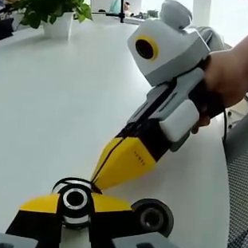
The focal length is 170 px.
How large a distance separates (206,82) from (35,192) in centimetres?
19.2

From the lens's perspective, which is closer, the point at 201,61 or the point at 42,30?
the point at 201,61

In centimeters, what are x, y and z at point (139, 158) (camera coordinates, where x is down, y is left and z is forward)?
(2.5, -1.2, 12.2)

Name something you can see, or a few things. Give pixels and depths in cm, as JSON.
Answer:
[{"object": "small metal wheel", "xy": [75, 200], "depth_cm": 12.0}]

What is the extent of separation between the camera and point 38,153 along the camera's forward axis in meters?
0.168

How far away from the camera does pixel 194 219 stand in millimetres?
139

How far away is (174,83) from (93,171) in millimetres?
122

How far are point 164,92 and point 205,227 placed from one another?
0.478 ft

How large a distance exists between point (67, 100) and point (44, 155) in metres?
0.116

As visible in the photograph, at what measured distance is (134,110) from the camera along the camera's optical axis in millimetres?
265

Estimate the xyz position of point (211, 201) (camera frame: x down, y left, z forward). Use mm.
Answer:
(84, -103, 157)

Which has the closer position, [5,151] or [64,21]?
[5,151]

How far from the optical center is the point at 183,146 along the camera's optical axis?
0.220 m

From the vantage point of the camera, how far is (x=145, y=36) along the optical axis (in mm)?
153

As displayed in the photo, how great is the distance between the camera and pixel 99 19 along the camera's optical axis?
1.752 m

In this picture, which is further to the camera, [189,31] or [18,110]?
[18,110]

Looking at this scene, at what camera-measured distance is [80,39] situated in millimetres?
659

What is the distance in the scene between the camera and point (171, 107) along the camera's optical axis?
0.428 feet
